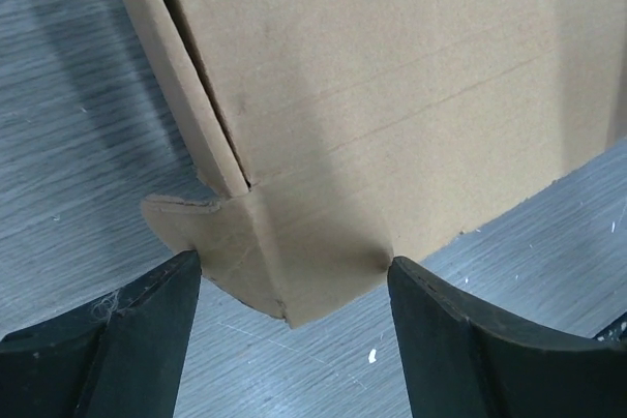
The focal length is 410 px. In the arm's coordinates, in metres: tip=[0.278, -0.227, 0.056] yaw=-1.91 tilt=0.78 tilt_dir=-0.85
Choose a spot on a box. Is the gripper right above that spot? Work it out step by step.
Box: pixel (368, 110)
Where the gripper would land: (290, 256)
Gap right in the image ≈ 0.016 m
Gap up in the image ≈ 0.052 m
Image right, in the arm's axes = (cos(yaw), sin(yaw)) = (cos(-1.91), sin(-1.91)) = (-0.333, -0.943)
Image up, in the arm's axes = (-sin(yaw), cos(yaw)) = (0.943, -0.333)
Move = gap right × image right + gap up × image up = 0.016 × (-0.333, -0.943) + 0.052 × (0.943, -0.333) = (0.044, -0.032) m
Goal = tip + move = (0.278, -0.227) + (0.044, -0.032) = (0.322, -0.259) m
Length of the move = √(0.044² + (-0.032)²) = 0.054 m
Lined up (within 0.02 m)? 0.054 ≥ 0.02, so no
